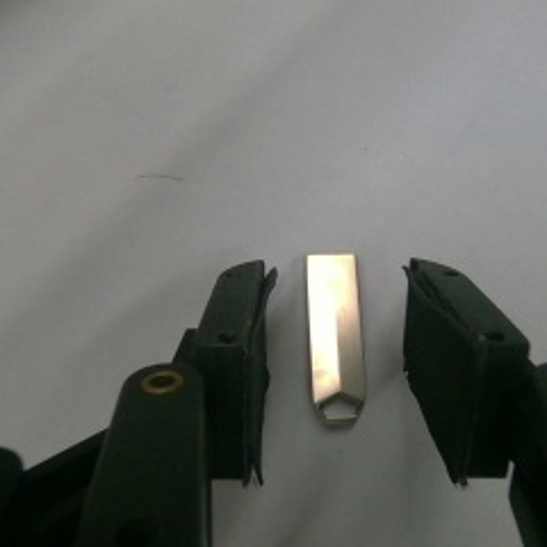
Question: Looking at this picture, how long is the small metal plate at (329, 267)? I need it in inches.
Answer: Roughly 1.5 in.

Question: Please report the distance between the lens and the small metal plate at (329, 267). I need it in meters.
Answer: Close to 0.117 m.

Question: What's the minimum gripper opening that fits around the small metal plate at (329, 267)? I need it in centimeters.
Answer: 1.1 cm wide.

